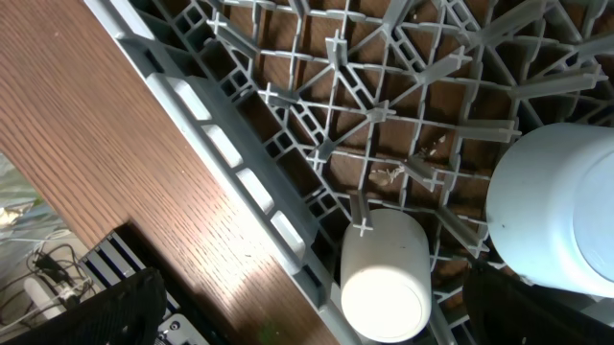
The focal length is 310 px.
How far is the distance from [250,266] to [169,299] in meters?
0.089

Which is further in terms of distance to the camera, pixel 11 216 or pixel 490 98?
pixel 11 216

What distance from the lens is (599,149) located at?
0.177 metres

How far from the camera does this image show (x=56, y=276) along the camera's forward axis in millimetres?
1256

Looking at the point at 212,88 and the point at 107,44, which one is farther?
the point at 107,44

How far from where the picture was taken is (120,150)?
320mm

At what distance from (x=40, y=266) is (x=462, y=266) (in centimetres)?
159.3

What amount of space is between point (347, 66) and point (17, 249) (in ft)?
5.019

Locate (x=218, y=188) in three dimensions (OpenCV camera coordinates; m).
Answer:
(-0.093, 0.015, 0.316)

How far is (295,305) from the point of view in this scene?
326 millimetres

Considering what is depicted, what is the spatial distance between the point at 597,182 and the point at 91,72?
0.418 metres

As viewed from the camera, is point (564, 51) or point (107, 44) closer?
point (564, 51)

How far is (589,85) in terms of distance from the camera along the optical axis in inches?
7.30

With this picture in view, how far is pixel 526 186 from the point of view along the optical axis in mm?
195

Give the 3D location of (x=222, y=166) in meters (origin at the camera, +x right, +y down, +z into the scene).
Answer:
(-0.058, -0.005, 0.206)

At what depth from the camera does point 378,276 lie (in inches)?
7.83

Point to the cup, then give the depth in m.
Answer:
(385,278), 0.198 m

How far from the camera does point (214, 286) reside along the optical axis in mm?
334
